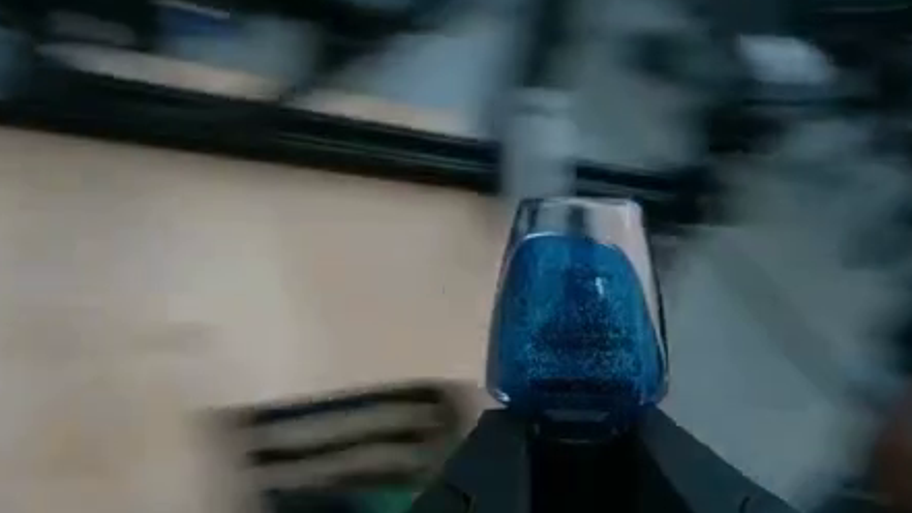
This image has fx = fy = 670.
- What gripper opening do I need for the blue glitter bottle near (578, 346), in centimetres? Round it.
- around 2 centimetres
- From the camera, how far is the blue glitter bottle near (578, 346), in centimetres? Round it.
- around 9 centimetres
